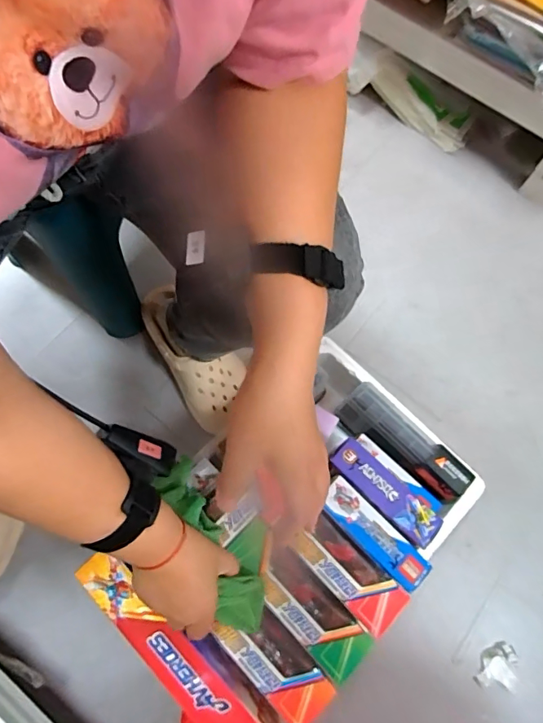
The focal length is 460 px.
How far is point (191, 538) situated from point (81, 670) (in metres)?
0.393

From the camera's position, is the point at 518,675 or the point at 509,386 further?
the point at 509,386

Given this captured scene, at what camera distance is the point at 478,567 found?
2.319ft

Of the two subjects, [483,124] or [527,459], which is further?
[483,124]

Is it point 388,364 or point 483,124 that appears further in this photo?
point 483,124

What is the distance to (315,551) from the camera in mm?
500

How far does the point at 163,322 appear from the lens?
2.352ft

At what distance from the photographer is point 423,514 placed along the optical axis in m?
0.532

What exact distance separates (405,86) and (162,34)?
2.913ft

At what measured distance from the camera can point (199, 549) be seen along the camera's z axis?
42.3cm

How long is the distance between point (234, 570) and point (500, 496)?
1.661 ft

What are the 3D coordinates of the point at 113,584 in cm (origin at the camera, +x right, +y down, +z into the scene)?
(-16.3, 23.1, 47.2)

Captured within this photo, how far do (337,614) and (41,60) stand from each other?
20.93 inches

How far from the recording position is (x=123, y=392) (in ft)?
2.580

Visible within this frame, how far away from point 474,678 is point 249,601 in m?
0.425

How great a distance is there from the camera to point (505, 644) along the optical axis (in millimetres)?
676

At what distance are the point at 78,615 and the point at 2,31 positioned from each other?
0.731m

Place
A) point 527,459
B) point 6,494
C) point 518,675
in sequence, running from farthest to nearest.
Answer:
point 527,459 > point 518,675 > point 6,494

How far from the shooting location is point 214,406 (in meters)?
0.720

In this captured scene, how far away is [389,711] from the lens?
25.97 inches

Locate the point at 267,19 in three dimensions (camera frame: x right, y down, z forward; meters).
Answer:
(-0.002, -0.194, 0.259)

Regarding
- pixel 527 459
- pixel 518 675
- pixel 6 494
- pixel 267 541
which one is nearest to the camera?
pixel 6 494

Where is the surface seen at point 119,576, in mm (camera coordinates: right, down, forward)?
(-158, 224, 474)
